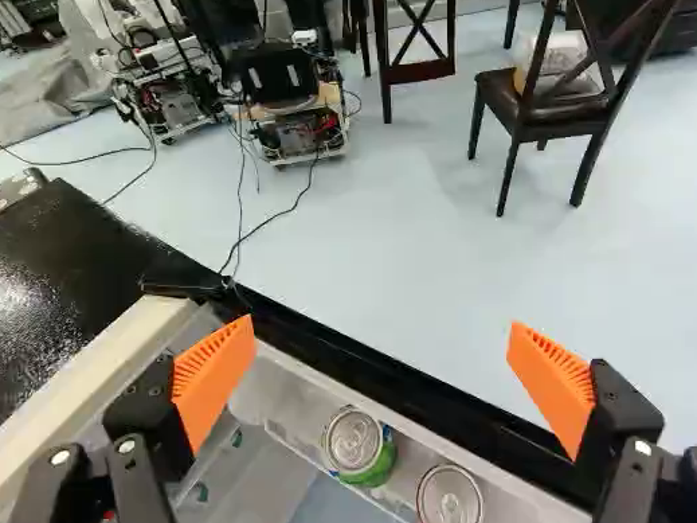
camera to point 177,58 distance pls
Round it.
About 190 cm.

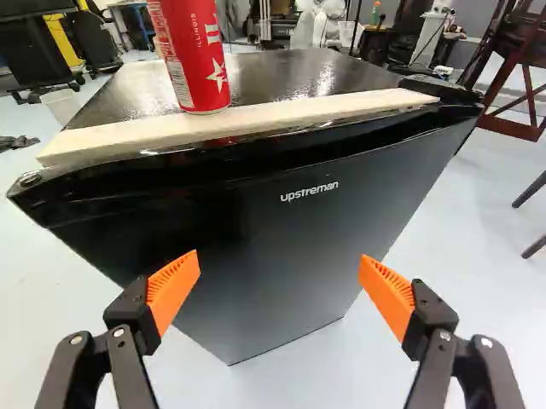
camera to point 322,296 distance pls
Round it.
About 51 cm.

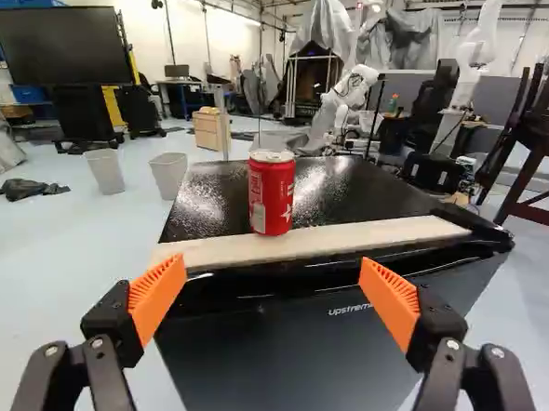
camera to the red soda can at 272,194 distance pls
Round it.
About 26 cm.

